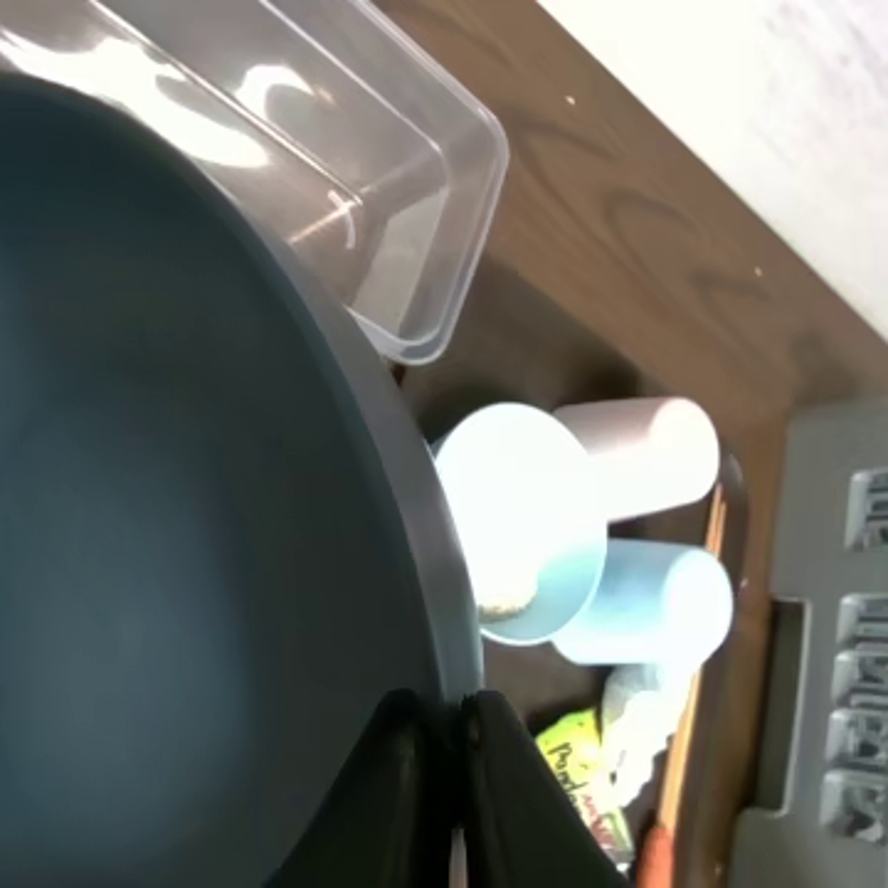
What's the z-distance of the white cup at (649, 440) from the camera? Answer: It's about 16.5 in away.
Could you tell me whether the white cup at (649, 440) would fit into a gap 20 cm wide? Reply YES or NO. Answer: YES
